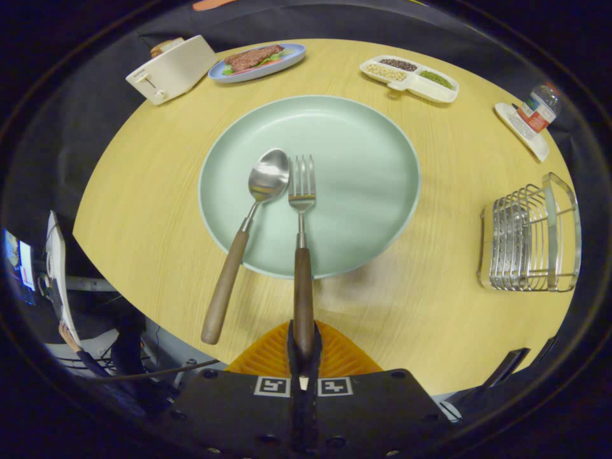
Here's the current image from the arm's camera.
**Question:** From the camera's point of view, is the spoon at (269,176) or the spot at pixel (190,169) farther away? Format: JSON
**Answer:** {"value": "spot at pixel (190,169)"}

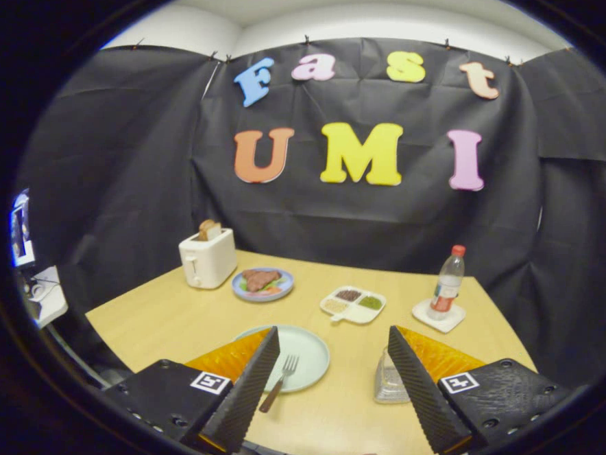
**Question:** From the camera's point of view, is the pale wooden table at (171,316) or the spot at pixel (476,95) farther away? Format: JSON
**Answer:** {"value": "spot at pixel (476,95)"}

